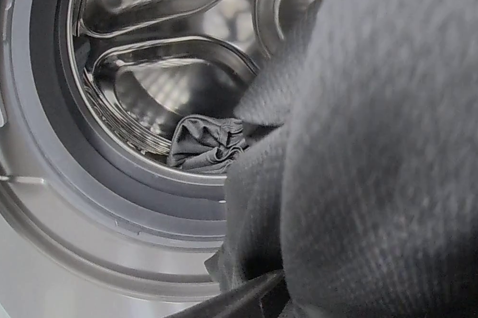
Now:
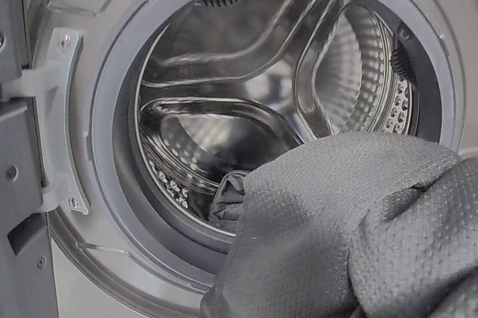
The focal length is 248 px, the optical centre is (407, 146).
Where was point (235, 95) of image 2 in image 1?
[193, 32]
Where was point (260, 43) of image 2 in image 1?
out of view
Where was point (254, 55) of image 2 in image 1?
out of view
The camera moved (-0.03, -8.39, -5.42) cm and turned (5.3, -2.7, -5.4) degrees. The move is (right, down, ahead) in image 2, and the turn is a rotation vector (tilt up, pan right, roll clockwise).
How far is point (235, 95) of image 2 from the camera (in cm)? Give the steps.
Same point in image 1: (193, 32)
Lens distortion: too large to triangulate
Depth by eye ≈ 36.8 cm
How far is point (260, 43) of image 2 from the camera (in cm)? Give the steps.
Same point in image 1: out of view, so can't triangulate
Depth by eye ≈ 34.6 cm
